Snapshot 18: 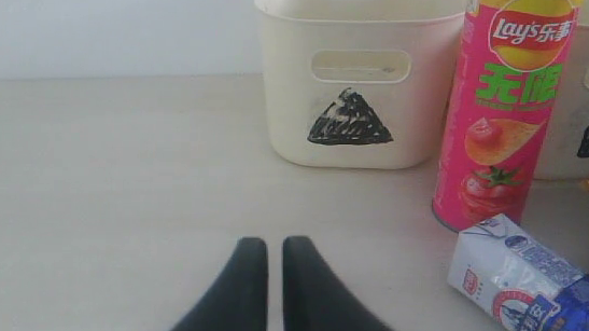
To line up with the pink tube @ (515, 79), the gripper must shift right.
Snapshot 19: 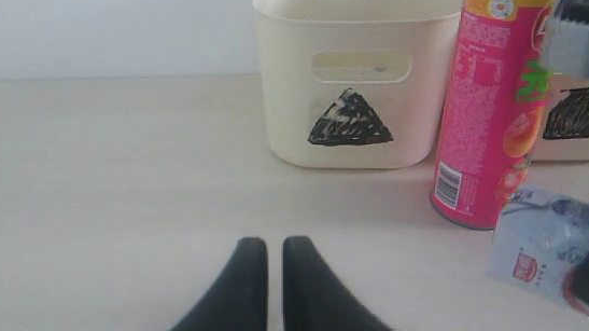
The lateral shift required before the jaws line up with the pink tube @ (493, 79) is 14.4 cm to the right.
